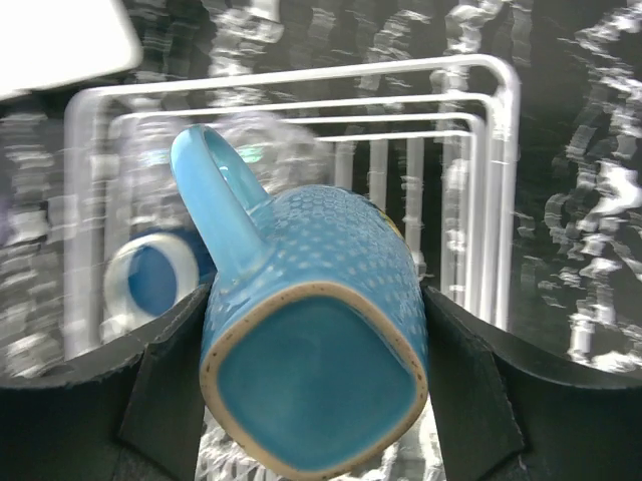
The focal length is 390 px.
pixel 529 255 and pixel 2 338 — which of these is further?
pixel 2 338

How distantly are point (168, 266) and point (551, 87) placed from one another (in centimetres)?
33.7

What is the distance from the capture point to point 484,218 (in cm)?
33.4

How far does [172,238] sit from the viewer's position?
292mm

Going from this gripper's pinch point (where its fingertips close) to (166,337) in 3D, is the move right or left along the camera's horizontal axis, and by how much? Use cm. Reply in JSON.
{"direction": "left", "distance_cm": 3.6}

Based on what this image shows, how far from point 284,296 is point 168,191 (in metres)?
0.236

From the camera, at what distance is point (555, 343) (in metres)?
0.322

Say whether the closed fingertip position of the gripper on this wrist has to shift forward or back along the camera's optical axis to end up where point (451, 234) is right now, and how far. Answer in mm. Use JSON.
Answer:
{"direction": "forward", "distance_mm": 191}

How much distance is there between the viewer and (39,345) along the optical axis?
0.452 m

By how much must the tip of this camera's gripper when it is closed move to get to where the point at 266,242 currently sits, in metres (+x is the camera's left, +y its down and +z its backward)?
(0.014, -0.020, 0.044)

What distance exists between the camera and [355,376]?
3.63 inches

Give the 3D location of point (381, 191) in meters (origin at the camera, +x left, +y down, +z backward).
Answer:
(-0.051, -0.048, -0.354)

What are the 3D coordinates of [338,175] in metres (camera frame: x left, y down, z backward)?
(-0.013, -0.064, -0.363)

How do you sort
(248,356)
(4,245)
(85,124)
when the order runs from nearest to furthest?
(248,356) < (85,124) < (4,245)

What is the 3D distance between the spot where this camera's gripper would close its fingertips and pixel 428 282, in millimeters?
218

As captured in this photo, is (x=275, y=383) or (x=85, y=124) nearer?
(x=275, y=383)

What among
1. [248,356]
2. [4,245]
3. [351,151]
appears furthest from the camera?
[4,245]

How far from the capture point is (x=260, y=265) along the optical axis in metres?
0.098

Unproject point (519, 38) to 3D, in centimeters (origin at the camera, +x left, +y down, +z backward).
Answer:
(-16.2, -17.3, -32.5)

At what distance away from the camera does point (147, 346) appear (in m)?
0.088

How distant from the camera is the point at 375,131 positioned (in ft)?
1.164

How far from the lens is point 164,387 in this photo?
0.293 feet

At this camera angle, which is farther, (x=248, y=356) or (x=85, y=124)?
(x=85, y=124)

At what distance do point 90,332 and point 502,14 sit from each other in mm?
515

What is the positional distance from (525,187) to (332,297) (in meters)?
0.296

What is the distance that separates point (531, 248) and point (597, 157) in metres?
0.088

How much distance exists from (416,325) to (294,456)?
46 mm
